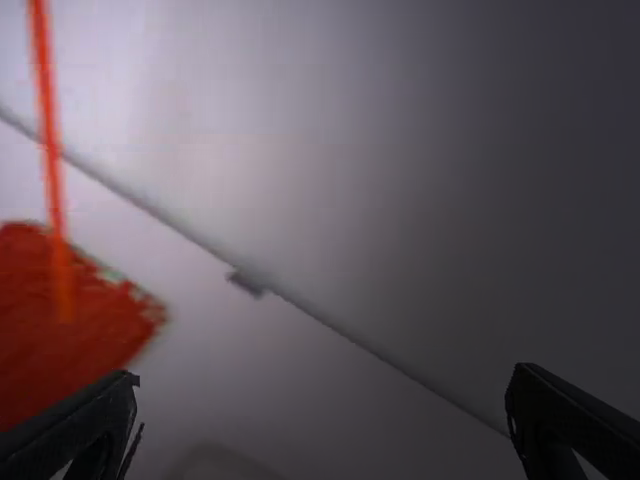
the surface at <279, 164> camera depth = 54.8 centimetres
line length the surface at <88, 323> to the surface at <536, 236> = 56.4 centimetres
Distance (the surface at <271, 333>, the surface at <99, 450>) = 53.0 centimetres
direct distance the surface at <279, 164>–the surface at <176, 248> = 23.0 centimetres
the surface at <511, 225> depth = 47.6 centimetres
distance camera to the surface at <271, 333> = 60.3 centimetres
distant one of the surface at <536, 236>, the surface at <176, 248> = The surface at <176, 248>
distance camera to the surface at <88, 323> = 48.8 centimetres
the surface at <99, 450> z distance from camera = 8.2 centimetres
